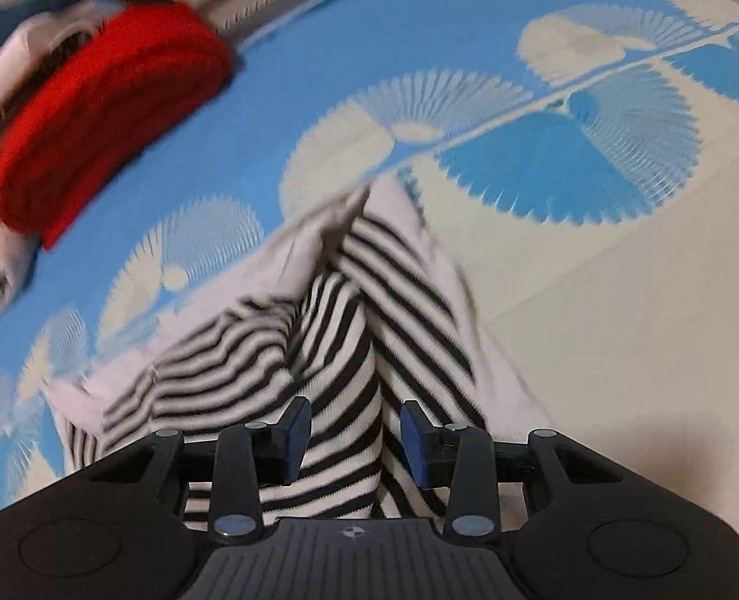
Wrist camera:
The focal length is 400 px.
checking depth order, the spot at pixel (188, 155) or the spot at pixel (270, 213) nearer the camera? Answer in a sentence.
Comparing the spot at pixel (188, 155) with the spot at pixel (270, 213), the nearer to the camera is the spot at pixel (270, 213).
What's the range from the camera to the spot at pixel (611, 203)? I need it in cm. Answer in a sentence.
The distance between the lens and the spot at pixel (611, 203) is 25.9 centimeters.
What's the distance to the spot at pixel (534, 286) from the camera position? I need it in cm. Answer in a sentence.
Seen from the camera, the spot at pixel (534, 286) lies at a depth of 25.7 centimeters.
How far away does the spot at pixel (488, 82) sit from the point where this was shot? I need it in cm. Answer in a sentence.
Relative to the camera, the spot at pixel (488, 82) sits at a depth of 37.4 centimeters.
